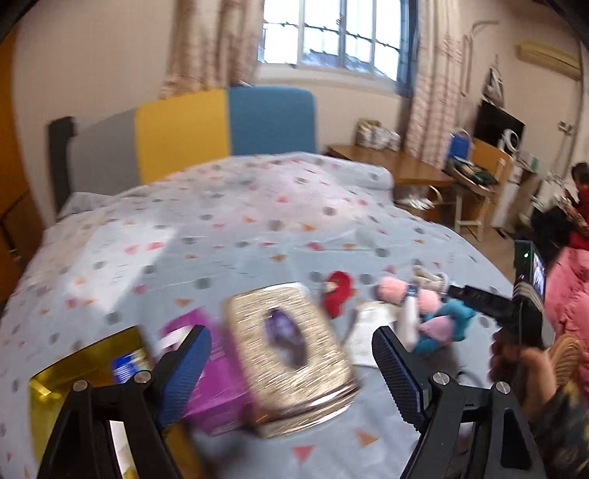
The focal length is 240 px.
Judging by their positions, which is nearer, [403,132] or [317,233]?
[317,233]

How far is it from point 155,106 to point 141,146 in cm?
17.7

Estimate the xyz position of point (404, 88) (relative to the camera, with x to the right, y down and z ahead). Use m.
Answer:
(0.762, -1.074, 1.311)

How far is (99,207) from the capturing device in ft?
2.374

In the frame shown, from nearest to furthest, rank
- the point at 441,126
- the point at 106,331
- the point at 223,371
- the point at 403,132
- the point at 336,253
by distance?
1. the point at 223,371
2. the point at 106,331
3. the point at 336,253
4. the point at 441,126
5. the point at 403,132

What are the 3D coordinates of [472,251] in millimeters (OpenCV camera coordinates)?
(544, 22, 585)

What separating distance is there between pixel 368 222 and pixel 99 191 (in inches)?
41.20

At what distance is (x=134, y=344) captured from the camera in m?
0.290

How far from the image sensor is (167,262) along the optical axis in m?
0.485

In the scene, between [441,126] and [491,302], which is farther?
[441,126]

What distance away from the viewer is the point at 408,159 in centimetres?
125.3

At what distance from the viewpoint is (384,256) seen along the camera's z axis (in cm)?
53.7

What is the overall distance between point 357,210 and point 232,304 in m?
0.471

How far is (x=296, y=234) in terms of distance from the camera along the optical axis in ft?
1.914

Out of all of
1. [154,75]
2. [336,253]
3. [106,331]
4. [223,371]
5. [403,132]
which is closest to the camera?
[223,371]

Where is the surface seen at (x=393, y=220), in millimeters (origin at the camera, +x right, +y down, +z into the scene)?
(298, -61, 682)

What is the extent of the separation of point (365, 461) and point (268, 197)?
2.094 ft

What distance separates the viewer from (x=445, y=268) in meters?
0.515

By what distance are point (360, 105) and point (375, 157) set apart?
1.244 feet

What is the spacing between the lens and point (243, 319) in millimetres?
265

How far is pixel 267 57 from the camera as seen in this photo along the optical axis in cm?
104.4

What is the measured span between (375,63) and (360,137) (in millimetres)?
592

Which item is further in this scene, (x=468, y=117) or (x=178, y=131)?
(x=468, y=117)
